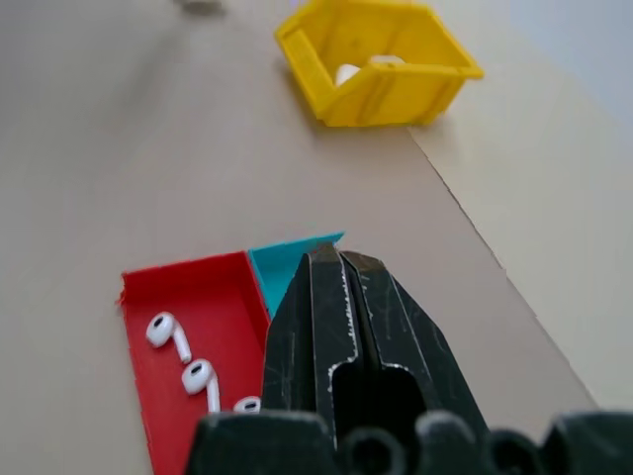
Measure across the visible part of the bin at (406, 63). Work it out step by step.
True span ~ 18.6 cm
Edge pixels: (289, 63), (476, 63)
Span in the image = 476 - 289 = 187 px
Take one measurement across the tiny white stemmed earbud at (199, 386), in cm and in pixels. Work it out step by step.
True span ~ 1.7 cm
Edge pixels: (185, 388), (217, 384)
Span in the image = sqrt((217 - 185)**2 + (388 - 384)**2) = 32 px
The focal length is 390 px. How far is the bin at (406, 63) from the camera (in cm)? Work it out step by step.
Depth = focal length * true span / span in the image = 390 * 18.6 / 187 = 38.8 cm
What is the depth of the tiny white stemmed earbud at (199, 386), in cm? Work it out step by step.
Depth = focal length * true span / span in the image = 390 * 1.7 / 32 = 20.7 cm
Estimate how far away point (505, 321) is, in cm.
30.3
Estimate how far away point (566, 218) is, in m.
0.398
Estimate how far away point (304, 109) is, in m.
0.367
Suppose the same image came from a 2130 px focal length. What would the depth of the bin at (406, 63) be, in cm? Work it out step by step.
Depth = focal length * true span / span in the image = 2130 * 18.6 / 187 = 211.9 cm
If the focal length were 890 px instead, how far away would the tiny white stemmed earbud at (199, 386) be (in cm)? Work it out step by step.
Depth = focal length * true span / span in the image = 890 * 1.7 / 32 = 47.3 cm
